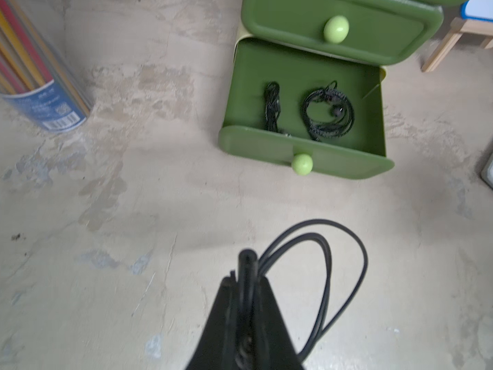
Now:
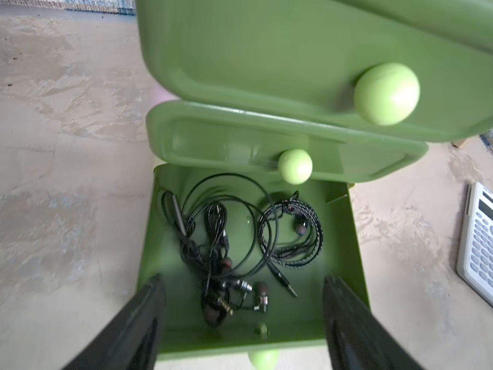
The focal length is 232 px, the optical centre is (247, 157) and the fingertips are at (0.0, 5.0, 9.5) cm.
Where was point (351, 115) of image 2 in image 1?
out of view
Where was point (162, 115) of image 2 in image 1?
out of view
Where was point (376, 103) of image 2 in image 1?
out of view
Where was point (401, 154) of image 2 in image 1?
[421, 26]
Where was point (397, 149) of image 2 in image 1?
[418, 19]
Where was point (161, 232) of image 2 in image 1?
[235, 94]
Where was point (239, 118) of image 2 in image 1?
out of view
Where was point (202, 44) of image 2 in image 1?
out of view
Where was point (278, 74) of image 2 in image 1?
out of view
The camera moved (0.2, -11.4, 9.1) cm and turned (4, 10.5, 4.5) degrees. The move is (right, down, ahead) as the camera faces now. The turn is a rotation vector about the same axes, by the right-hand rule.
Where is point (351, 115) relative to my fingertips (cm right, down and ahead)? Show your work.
Same point in image 1: out of view, so can't triangulate
Depth by eye ~ 11.9 cm
Right of the camera ~ 5.4 cm
Down from the camera ~ -2.0 cm
From the fingertips = (right, down, depth) - fingertips = (5.4, -2.0, 11.9) - (0.0, 5.0, 9.5) = (5.4, -7.0, 2.4) cm
If I closed now, would that point be between the fingertips? no
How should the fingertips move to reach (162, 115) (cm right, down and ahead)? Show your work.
Same point in image 1: out of view, so can't triangulate
Depth by eye ~ 11.7 cm
Right of the camera = (x - centre x) * depth / focal length = (162 - 247) * 11.7 / 232 = -4.3 cm
Down from the camera = (y - centre y) * depth / focal length = (115 - 157) * 11.7 / 232 = -2.1 cm
From the fingertips = (right, down, depth) - fingertips = (-4.3, -2.1, 11.7) - (0.0, 5.0, 9.5) = (-4.3, -7.1, 2.2) cm
If I closed now, would that point be between the fingertips? no
